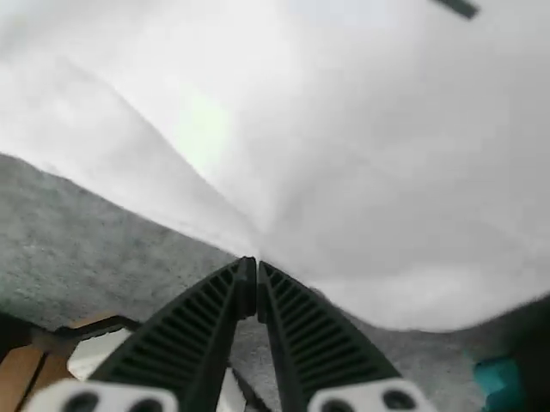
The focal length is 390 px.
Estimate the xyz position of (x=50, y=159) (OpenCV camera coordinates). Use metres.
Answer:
(-0.082, -0.017, 0.137)

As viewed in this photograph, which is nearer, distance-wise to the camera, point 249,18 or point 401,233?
point 249,18

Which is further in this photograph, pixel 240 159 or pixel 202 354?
pixel 240 159

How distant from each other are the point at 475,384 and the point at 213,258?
0.139 m

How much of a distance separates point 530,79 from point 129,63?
0.331 ft

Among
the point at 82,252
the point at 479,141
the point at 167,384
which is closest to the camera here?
the point at 167,384

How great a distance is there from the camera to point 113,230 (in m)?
0.158

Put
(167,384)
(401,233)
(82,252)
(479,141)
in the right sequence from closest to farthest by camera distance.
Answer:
(167,384), (479,141), (401,233), (82,252)

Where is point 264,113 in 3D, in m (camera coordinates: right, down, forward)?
(-0.005, -0.026, 0.109)

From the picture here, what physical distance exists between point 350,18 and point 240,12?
0.085ft

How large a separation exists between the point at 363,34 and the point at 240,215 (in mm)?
73

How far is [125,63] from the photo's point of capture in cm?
10.6

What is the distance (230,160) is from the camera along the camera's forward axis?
4.81 inches

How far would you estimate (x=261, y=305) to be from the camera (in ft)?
0.394

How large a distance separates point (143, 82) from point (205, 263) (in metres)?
0.078

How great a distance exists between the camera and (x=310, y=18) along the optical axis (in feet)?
0.295

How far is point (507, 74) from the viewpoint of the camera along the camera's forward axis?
9.0cm

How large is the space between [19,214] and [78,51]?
0.297ft

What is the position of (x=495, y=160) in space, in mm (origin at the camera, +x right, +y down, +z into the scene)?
(57, -12, 105)

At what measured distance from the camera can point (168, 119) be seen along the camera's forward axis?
0.381ft

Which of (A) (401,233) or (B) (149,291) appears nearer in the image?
(A) (401,233)

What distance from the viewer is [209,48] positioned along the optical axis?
0.325ft

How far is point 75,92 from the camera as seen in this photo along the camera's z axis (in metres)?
0.116
